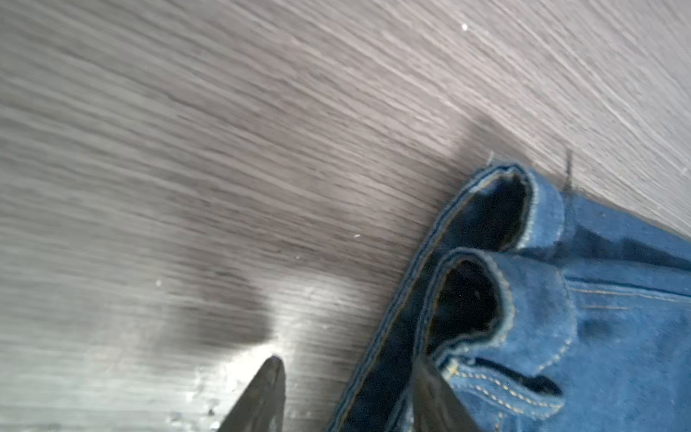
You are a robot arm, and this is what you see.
Q1. i need the depth for the waistband at pixel [532, 301]
A. 10.5 cm B. 5.5 cm
A1. A

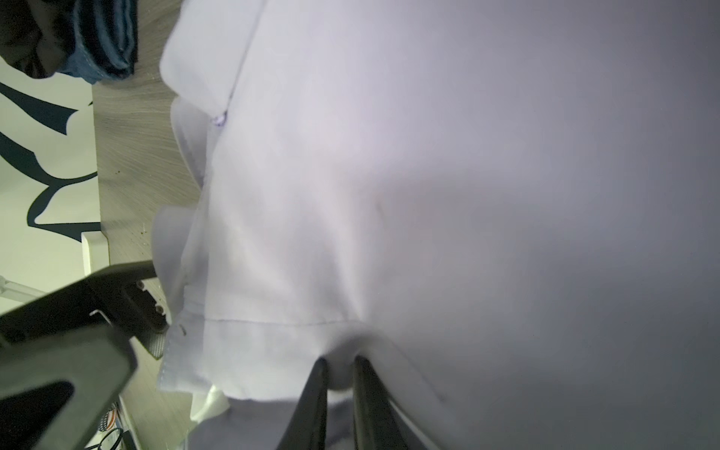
Q2. i need the depth for point [98, 18]
A. 208.3 cm B. 23.1 cm C. 100.0 cm D. 48.0 cm
A2. B

